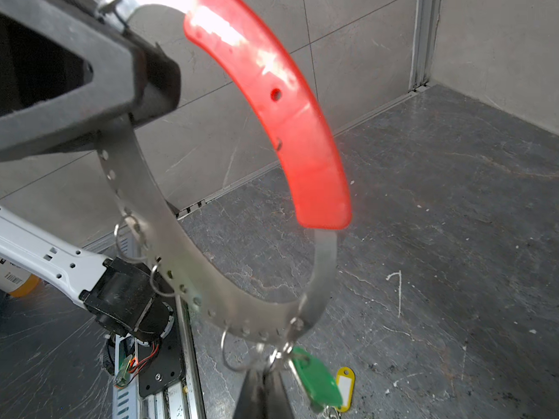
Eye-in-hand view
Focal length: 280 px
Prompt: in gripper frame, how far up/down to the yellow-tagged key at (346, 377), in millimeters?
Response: down by 243 mm

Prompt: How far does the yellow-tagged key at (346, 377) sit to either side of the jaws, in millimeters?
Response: right by 107 mm

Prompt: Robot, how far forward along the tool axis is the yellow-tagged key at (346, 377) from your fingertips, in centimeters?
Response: about 17.6 cm

